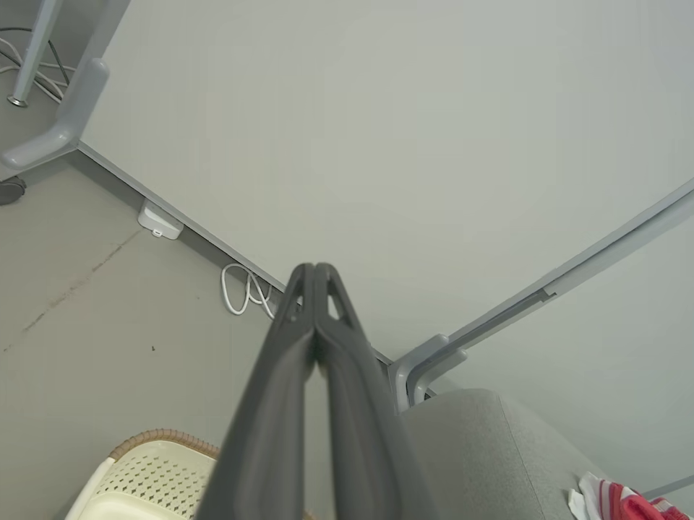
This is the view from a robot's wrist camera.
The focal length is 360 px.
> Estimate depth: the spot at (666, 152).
Close to 670 mm.
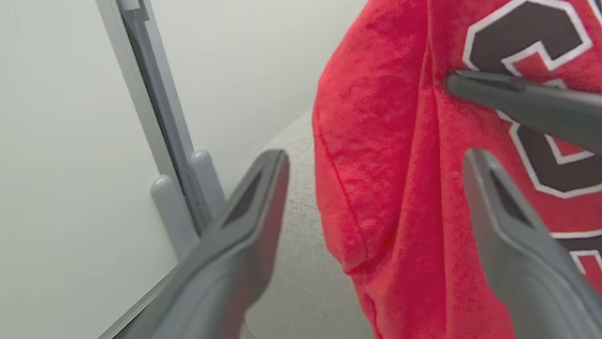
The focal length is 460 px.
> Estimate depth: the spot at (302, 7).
Close to 949 mm.
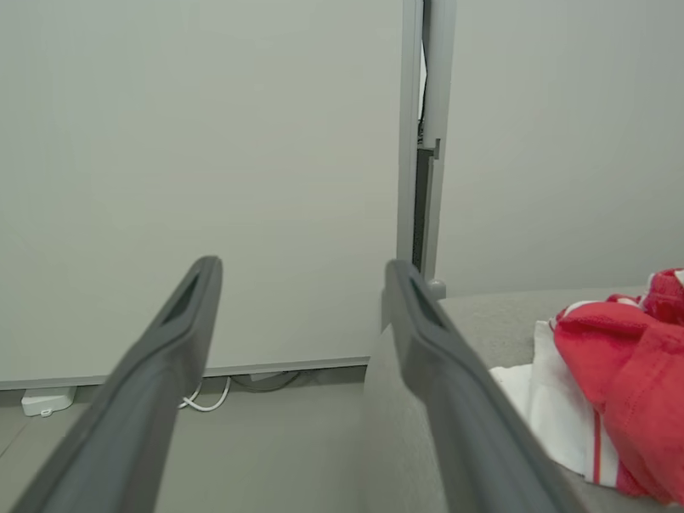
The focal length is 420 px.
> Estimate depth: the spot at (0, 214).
Close to 645 mm.
